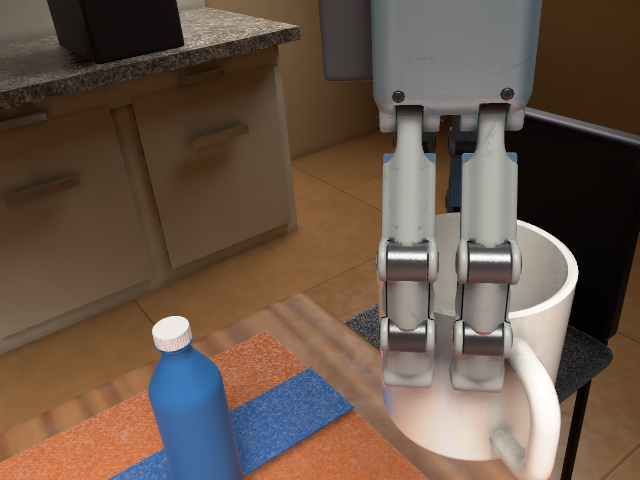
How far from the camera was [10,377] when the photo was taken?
6.703 ft

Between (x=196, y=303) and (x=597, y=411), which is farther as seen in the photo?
(x=196, y=303)

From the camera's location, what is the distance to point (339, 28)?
0.715 ft

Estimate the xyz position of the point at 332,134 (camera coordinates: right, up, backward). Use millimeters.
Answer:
(75, 634, -3596)

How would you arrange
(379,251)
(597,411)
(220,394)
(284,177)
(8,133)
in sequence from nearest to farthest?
(379,251)
(220,394)
(597,411)
(8,133)
(284,177)

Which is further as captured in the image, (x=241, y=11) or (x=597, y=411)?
(x=241, y=11)

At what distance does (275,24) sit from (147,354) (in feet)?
4.381

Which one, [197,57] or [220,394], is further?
[197,57]

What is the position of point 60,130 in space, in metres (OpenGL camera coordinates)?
(-0.856, 0.361, -1.974)

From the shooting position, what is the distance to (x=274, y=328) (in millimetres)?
950

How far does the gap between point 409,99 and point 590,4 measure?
335.5cm

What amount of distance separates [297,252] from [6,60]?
132.1cm

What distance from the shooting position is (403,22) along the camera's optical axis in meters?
0.188

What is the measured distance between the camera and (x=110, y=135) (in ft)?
6.818

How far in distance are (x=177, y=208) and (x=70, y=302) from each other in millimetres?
526

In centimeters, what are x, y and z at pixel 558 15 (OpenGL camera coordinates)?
(127.9, 120.4, -321.1)

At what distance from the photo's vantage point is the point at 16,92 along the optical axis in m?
1.788

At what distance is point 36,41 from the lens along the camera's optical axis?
2414 mm

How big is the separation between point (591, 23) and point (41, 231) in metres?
2.786

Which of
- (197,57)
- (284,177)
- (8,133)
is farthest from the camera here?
(284,177)

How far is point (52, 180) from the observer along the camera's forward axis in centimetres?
202.0

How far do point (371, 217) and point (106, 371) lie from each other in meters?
1.367

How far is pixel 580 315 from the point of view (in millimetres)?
1304
